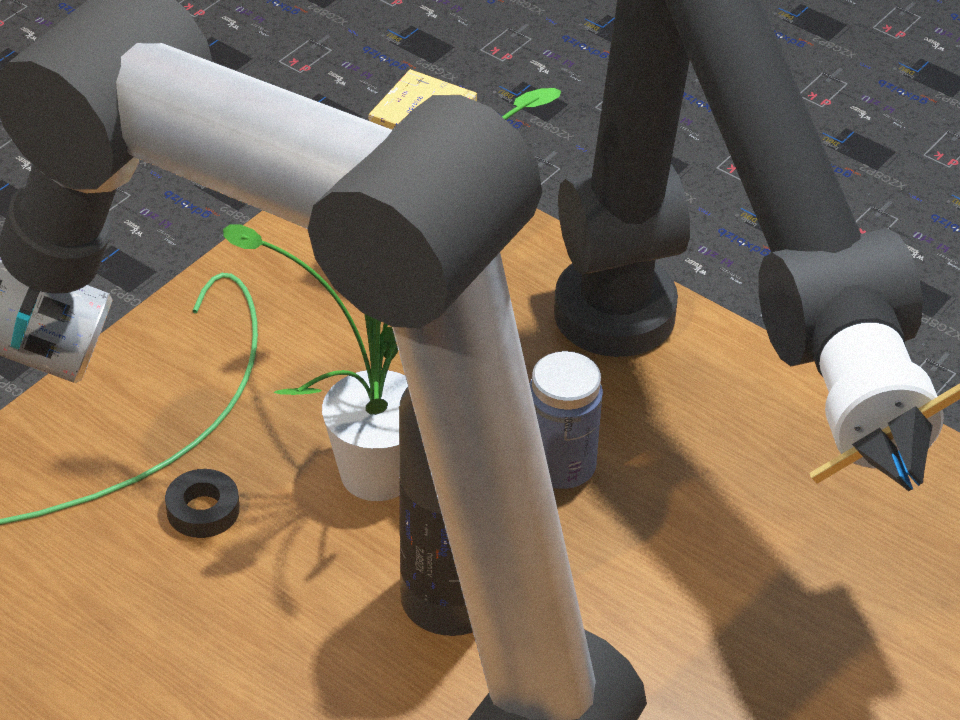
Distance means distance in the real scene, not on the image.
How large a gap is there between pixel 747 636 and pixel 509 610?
1.334ft

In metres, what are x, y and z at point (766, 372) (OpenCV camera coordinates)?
(0.270, 0.012, 2.123)

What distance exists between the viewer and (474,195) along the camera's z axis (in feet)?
4.460

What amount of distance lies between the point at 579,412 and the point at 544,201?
133.6 centimetres

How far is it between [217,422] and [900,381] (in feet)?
2.322

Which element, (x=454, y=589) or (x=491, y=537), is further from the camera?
(x=454, y=589)

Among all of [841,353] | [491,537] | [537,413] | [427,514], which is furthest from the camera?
[537,413]

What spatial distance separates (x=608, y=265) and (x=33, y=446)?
21.53 inches

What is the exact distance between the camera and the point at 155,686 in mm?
1853

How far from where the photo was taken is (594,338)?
83.33 inches

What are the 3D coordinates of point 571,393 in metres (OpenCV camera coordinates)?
(0.078, 0.029, 1.933)

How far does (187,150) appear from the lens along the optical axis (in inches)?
57.20

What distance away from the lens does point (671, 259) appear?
3.169 m

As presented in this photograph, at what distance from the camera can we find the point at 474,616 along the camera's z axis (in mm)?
1583

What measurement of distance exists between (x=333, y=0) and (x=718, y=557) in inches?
72.19

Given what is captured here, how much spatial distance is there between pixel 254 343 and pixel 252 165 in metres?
0.719

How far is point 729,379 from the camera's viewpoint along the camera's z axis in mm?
2115

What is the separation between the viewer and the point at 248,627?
189.8 cm

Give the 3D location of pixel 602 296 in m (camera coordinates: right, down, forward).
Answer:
(0.115, -0.059, 2.111)

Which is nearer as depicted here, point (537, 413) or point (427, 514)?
point (427, 514)

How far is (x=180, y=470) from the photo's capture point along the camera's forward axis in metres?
2.021

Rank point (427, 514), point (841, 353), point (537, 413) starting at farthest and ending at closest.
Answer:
1. point (537, 413)
2. point (427, 514)
3. point (841, 353)

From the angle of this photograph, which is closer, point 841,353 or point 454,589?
point 841,353
